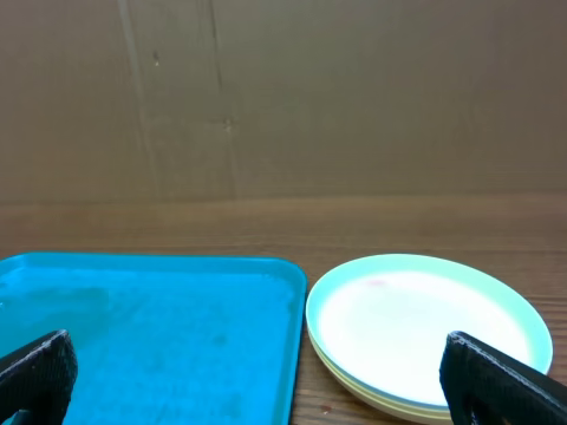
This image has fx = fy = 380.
Is the spot at (294, 87) less than 1200mm out from the lens? Reply YES or NO.
Answer:
YES
So how far away from us is the spot at (424, 131) in this picture?
Answer:
It's roughly 577mm from the lens.
The spot at (536, 381) or the spot at (134, 371): which one is farther away from the camera?
Answer:
The spot at (134, 371), it's more distant.
The spot at (63, 405) and the spot at (86, 21): which of them is farther from the lens?
Answer:
That's the spot at (86, 21).
